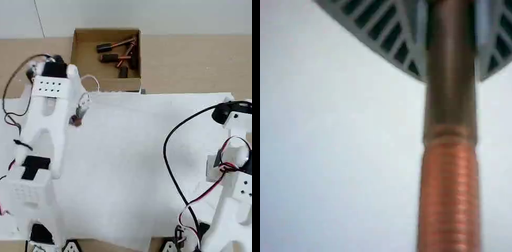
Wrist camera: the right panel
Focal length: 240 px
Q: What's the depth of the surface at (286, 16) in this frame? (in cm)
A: 14.6 cm
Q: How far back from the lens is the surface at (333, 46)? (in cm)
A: 15.3 cm
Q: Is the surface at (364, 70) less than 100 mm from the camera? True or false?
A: false
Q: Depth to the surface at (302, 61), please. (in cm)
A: 15.9 cm
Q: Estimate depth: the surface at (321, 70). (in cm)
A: 16.2 cm
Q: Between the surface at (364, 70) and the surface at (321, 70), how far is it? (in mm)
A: 29 mm
